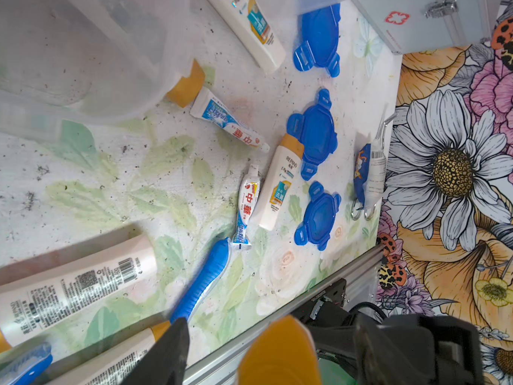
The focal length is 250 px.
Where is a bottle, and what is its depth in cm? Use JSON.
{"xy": [12, 312], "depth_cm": 16.3}
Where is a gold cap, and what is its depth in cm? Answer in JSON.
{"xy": [186, 89], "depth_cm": 21.5}
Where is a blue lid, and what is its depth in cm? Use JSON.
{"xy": [318, 220], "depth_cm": 42.7}
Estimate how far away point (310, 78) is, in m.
0.358
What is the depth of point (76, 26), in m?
0.176
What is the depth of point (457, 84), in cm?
54.5
